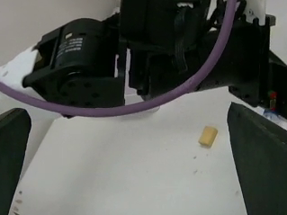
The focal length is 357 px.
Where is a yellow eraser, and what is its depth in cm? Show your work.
Location: (209, 135)
Endpoints: (203, 146), (212, 126)
Span in the image = sqrt((212 - 203)^2 + (146 - 126)^2) = 22 px
Actual span: about 3.9 cm
Depth = focal length * actual span / span in the image = 357 * 3.9 / 22 = 63.3 cm
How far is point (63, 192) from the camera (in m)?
0.799
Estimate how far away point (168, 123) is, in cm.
71.5
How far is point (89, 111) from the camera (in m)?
0.298
